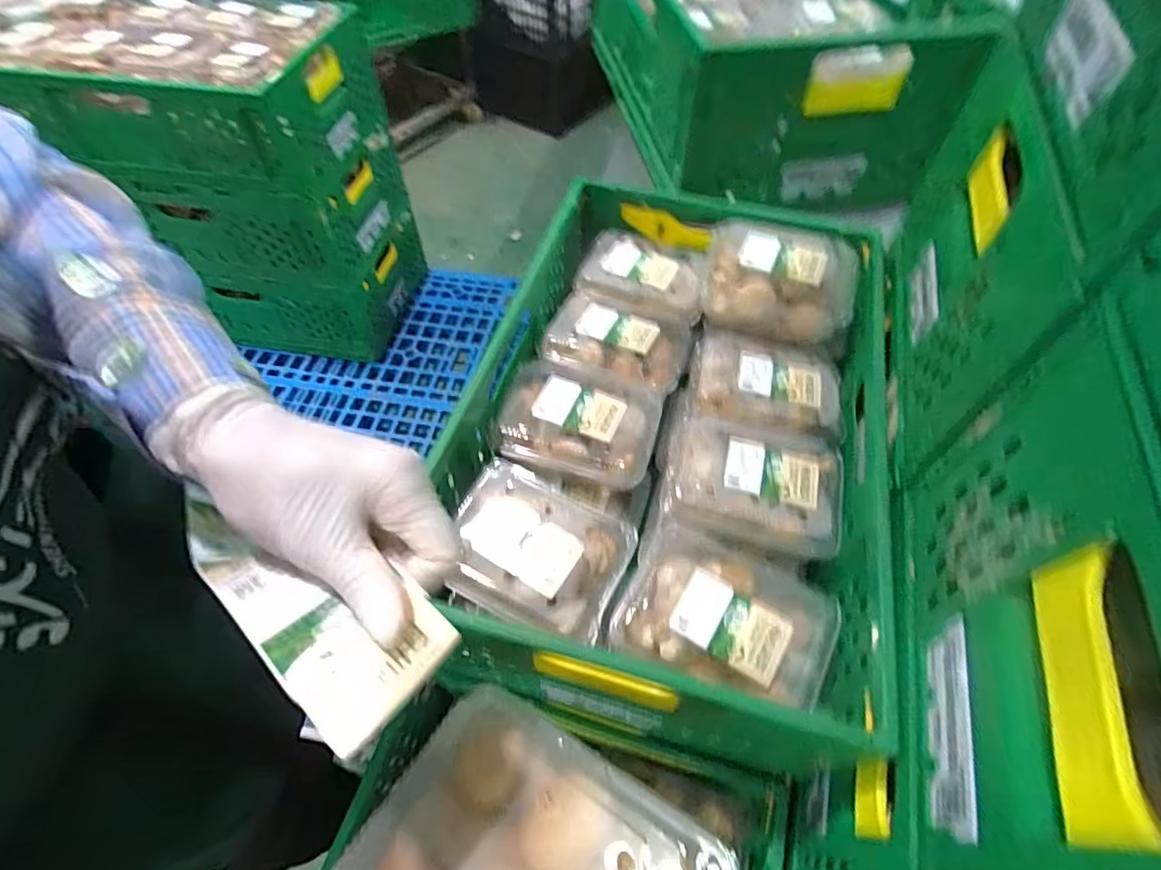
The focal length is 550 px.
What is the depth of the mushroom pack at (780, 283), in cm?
67.6
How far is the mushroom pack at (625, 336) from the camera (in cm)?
68.9
